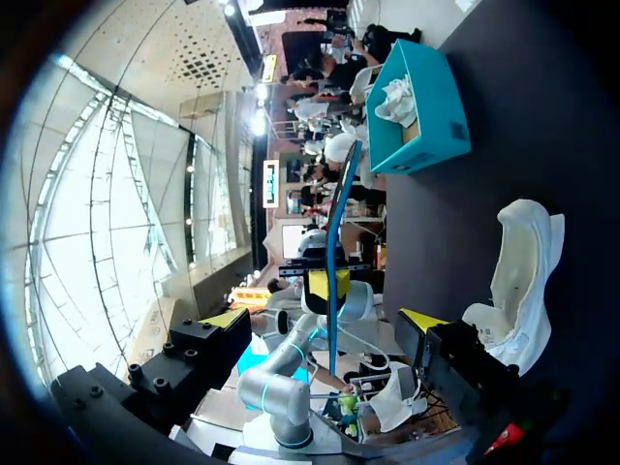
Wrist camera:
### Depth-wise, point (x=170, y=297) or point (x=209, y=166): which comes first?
point (x=170, y=297)

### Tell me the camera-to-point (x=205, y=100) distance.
around 4.44 m

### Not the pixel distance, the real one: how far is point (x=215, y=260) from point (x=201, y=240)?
around 0.90 m

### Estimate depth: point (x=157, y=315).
around 3.38 m

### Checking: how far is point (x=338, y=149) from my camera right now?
around 2.07 m

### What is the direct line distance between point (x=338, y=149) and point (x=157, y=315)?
around 5.15 m

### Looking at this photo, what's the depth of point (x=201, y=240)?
around 5.60 m

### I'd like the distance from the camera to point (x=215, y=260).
around 6.18 m

